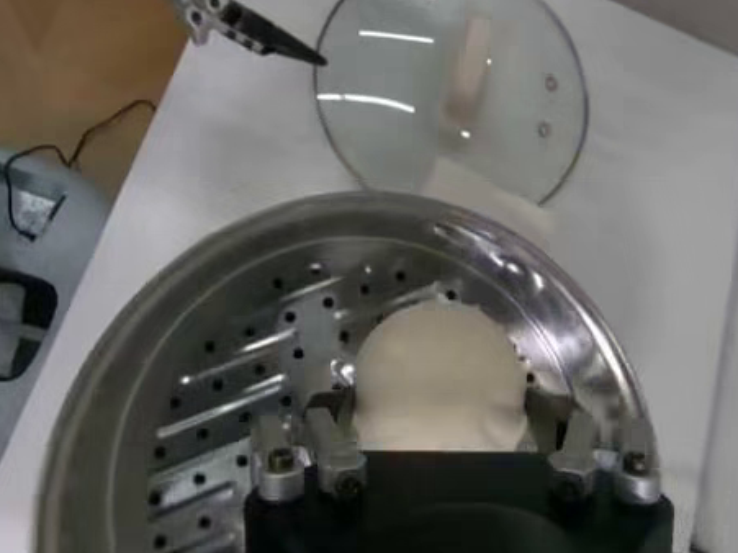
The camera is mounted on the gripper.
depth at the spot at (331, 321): 33.4 cm.
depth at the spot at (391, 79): 52.9 cm.
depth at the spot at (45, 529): 24.1 cm.
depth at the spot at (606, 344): 27.3 cm.
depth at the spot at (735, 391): 49.4 cm.
